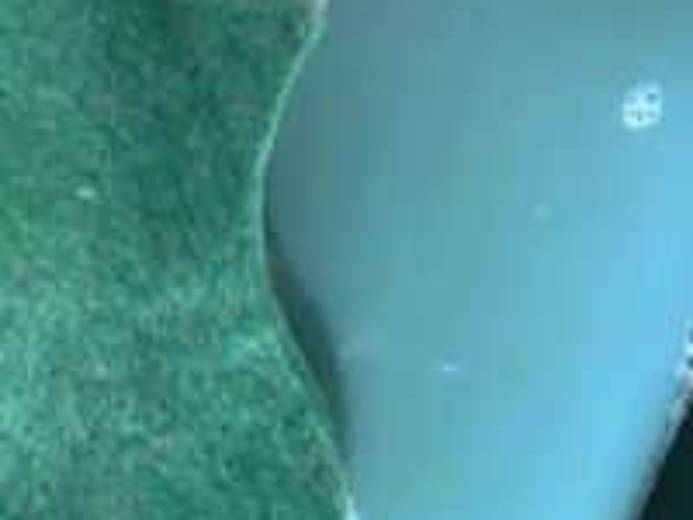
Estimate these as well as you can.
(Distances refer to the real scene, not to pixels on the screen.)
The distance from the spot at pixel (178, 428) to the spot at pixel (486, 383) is 0.058m.
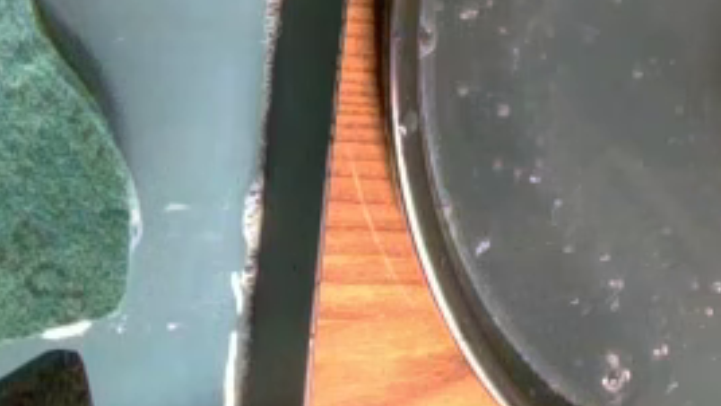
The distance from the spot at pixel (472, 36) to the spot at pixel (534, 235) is 0.068m.
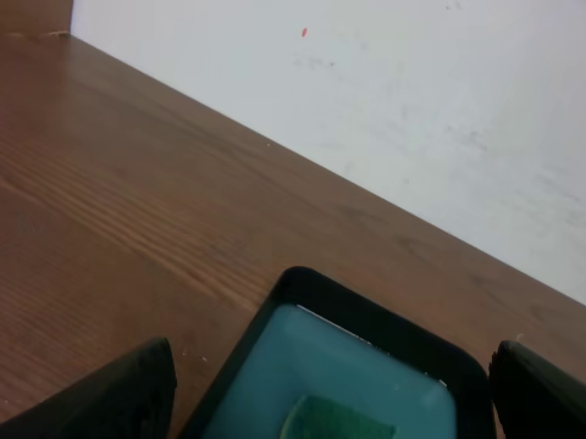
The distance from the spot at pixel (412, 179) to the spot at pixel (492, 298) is 0.198m.
